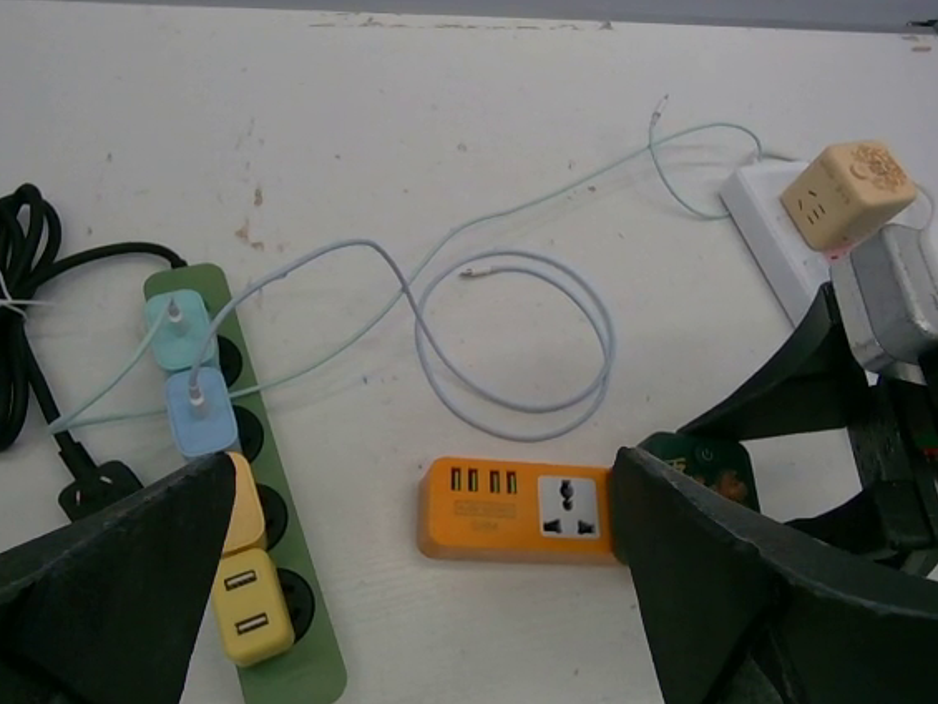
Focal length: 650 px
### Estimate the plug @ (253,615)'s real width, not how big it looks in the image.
26 mm

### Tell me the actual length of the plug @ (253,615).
43 mm

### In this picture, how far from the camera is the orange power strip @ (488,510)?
342 mm

